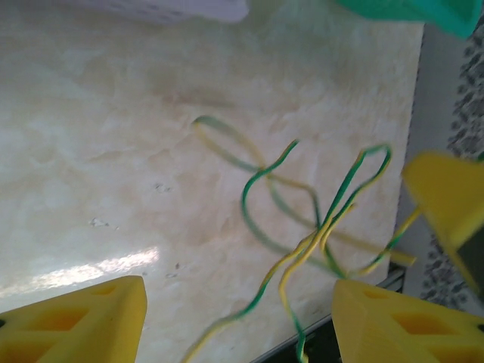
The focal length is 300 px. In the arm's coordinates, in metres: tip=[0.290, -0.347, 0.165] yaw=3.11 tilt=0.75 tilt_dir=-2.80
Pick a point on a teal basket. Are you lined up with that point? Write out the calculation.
Teal basket: at (466, 17)
Spot straight below the gripper: (97, 200)
Error right in the image ≈ 0.331 m
Error up in the image ≈ 0.160 m
Image right, in the arm's axes = (cos(yaw), sin(yaw)) = (cos(3.11), sin(3.11)) = (-1.000, 0.032)
Image up, in the arm's axes = (-sin(yaw), cos(yaw)) = (-0.032, -1.000)
Move = error right × image right + error up × image up = 0.331 × (-1.000, 0.032) + 0.160 × (-0.032, -1.000) = (-0.336, -0.149) m
New position = tip + move = (0.290, -0.347) + (-0.336, -0.149) = (-0.046, -0.496) m
Distance to move = √((-0.336)² + (-0.149)²) = 0.368 m
Lined up (within 0.02 m)? 0.368 ≥ 0.02, so no
